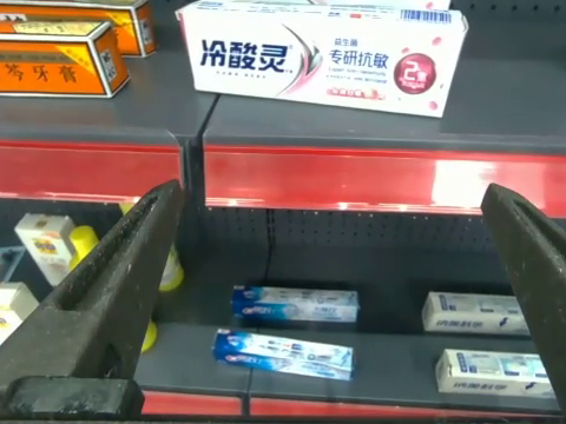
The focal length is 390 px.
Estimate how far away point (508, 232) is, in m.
0.113
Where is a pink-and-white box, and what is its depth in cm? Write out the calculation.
Position in the image: (323, 58)
Opposite edges: (187, 45), (456, 63)
Apparent size = sqrt((456 - 187)^2 + (63 - 45)^2) = 270 px
Real size ≈ 18.5 cm
Distance from the camera = focal length * real size / apparent size = 390 * 18.5 / 270 = 26.7 cm
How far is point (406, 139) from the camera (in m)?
0.247
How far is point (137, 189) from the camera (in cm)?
26.0
